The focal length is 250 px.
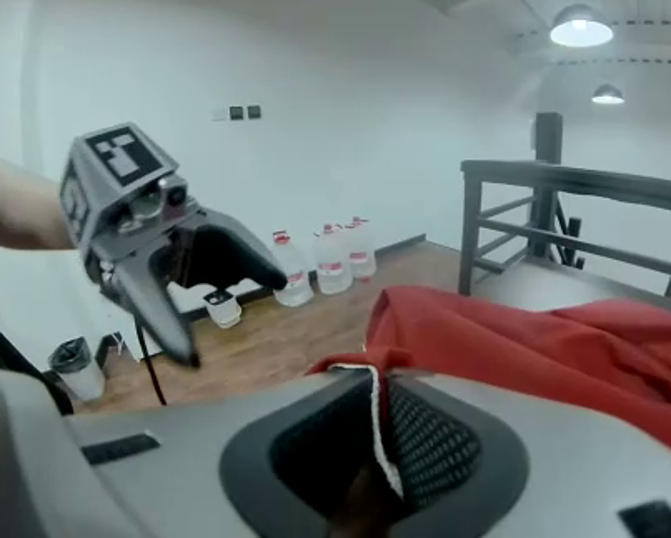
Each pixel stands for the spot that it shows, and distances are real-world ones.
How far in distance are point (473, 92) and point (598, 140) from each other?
10.300 ft

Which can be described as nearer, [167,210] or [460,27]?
[167,210]

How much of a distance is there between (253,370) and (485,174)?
4.919 feet

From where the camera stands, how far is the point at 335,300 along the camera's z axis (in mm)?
1913

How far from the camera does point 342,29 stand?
1529 millimetres

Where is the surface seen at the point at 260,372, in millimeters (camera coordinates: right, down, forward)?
(-426, 576, 1383)

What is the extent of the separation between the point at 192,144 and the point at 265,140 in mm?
497

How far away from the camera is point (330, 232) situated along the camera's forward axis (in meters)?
1.929

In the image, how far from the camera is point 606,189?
0.428m

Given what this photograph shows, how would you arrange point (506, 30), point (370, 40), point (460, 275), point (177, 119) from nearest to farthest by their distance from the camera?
point (460, 275) → point (177, 119) → point (370, 40) → point (506, 30)

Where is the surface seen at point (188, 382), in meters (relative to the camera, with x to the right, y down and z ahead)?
(-0.850, 0.654, 1.347)

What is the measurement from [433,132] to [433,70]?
686 millimetres

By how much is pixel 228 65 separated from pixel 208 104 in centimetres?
30.0

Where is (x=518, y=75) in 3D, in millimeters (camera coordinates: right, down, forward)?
(2919, -3173, 2719)

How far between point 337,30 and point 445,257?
7.484ft

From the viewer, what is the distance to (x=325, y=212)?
2.048 m

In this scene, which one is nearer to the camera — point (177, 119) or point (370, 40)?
point (177, 119)

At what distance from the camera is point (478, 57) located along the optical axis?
223.6 centimetres

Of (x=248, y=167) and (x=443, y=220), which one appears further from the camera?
(x=443, y=220)

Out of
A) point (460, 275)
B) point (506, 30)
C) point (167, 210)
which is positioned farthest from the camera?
point (506, 30)

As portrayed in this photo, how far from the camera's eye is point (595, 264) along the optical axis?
3158 millimetres

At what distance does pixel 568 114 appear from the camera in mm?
3012

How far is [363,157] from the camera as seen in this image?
80.32 inches
